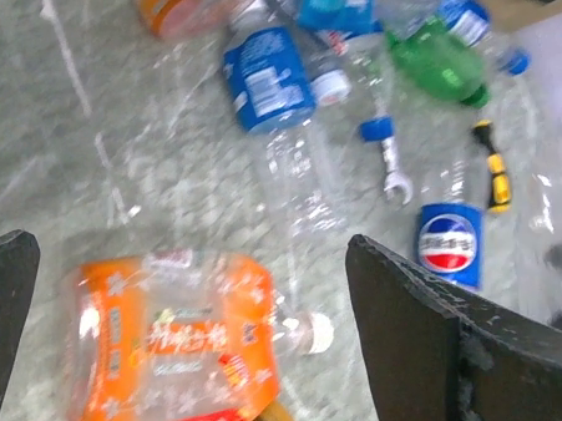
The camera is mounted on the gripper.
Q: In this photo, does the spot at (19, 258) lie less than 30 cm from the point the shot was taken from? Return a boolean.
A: True
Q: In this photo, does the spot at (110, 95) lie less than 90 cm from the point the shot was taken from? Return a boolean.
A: True
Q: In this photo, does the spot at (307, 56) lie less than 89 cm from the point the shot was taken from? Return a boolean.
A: True
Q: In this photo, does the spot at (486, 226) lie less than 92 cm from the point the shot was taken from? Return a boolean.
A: True
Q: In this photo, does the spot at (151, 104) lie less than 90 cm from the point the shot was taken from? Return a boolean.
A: True
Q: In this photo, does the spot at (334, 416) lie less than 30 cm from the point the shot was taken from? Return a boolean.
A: False
